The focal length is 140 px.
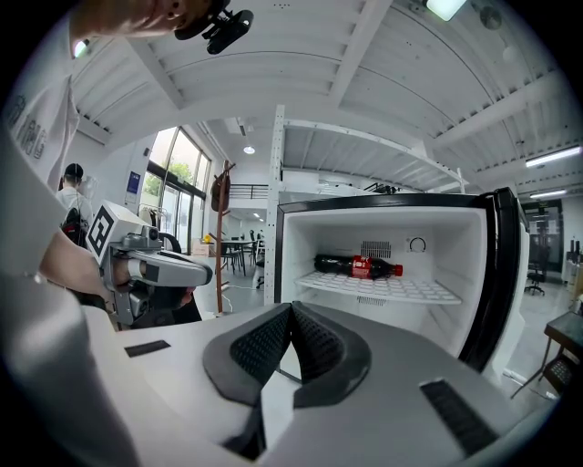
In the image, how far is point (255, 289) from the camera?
2451 mm

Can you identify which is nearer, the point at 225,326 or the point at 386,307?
the point at 225,326

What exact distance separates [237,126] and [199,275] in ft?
17.284

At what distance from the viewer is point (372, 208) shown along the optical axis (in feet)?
0.670

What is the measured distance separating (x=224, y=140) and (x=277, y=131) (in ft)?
17.518

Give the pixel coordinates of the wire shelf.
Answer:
(382, 287)

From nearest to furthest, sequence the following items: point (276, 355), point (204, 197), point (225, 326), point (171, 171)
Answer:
point (225, 326)
point (276, 355)
point (171, 171)
point (204, 197)

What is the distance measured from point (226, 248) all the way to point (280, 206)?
348.5 centimetres

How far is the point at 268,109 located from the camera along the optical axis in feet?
4.099

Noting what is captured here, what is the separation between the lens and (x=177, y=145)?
3.207m

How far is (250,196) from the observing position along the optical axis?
19.971 ft

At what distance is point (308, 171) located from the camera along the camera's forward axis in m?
1.281

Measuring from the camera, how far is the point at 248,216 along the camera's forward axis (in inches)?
230.28

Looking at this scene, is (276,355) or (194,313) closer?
(276,355)

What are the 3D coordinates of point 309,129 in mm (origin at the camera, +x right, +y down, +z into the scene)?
(104, -615, 700)

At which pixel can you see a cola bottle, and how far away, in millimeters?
(358, 265), 327 millimeters

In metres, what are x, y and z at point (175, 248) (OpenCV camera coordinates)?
(-0.673, 0.091, 0.655)

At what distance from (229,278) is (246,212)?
351.9 cm

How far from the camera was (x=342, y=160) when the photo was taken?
1.058 metres
